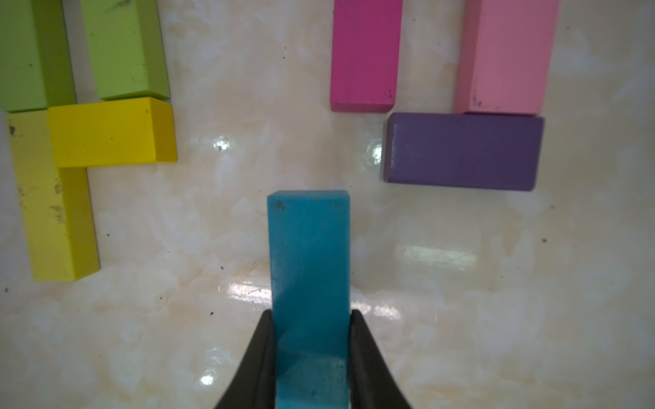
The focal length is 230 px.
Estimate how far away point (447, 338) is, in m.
0.124
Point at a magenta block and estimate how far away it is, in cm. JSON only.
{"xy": [364, 57], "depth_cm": 10.3}
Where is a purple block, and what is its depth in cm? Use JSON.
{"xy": [461, 152], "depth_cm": 10.2}
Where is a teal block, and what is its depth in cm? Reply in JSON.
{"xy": [311, 247], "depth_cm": 7.6}
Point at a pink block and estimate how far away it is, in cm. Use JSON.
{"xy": [504, 57], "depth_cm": 9.7}
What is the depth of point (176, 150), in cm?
13.1
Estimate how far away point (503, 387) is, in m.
0.123
